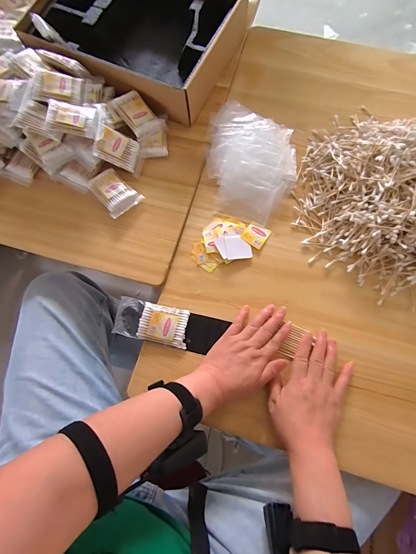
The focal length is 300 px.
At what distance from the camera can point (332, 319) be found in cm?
47.3

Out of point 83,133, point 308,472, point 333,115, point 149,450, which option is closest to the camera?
point 149,450

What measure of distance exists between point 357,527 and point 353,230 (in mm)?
440

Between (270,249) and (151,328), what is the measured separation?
23.9cm

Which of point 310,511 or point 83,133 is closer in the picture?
point 310,511

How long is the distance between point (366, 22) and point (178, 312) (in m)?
1.719

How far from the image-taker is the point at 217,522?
1.353 feet

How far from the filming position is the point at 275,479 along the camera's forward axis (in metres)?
0.467

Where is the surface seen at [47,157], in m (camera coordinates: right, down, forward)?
(-0.278, -0.207, 0.514)

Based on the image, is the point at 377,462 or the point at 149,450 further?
the point at 377,462

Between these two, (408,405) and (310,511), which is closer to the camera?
(310,511)

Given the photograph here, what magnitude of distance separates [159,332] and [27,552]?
0.940 feet

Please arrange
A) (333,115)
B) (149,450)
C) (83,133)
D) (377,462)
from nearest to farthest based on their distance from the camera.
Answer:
1. (149,450)
2. (377,462)
3. (83,133)
4. (333,115)

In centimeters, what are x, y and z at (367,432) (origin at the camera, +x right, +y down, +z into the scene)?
(23.6, 23.0, 43.9)

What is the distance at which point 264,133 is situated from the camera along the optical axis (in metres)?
0.544

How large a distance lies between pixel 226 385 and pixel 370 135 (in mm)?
486

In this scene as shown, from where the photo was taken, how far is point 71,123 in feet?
1.657

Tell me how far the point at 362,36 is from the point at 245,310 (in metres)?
1.604

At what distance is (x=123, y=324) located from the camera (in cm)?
47.8

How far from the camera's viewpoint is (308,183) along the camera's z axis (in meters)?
0.540

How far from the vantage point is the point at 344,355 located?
1.519ft

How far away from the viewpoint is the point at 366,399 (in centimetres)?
45.1

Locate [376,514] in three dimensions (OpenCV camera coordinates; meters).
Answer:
(0.253, 0.356, 0.444)
